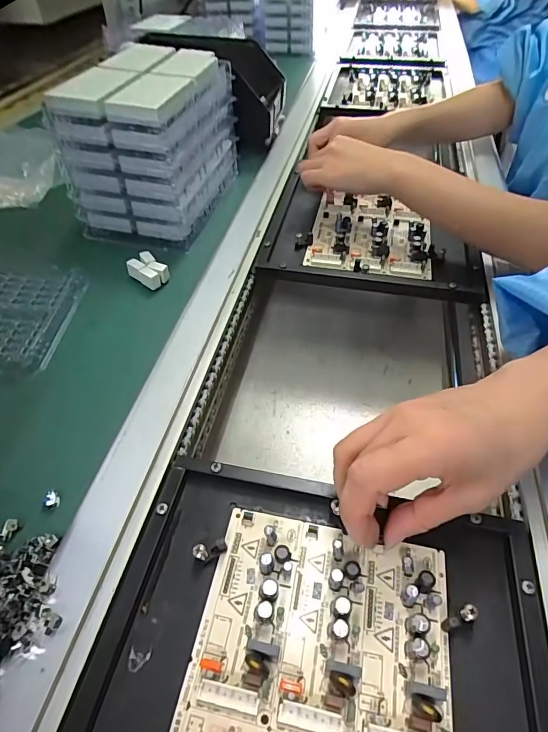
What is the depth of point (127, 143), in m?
0.429
